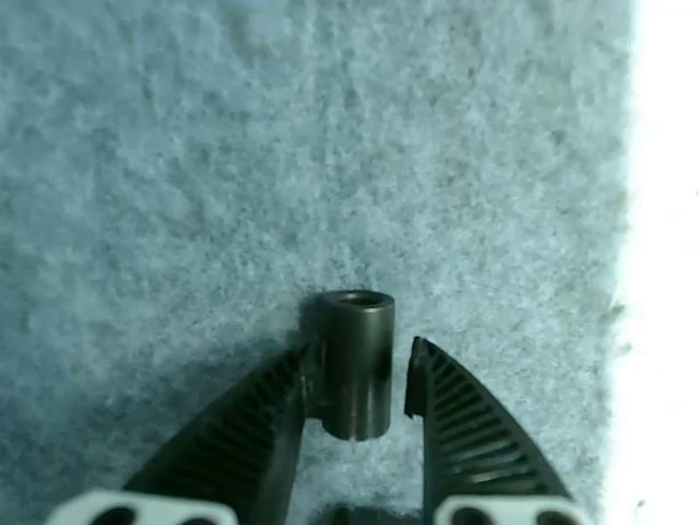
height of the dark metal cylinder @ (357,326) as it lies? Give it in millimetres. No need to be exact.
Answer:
17 millimetres
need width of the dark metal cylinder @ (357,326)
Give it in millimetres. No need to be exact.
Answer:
16 millimetres
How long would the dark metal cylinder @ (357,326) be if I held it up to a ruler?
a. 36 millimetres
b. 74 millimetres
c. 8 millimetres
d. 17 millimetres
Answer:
a.
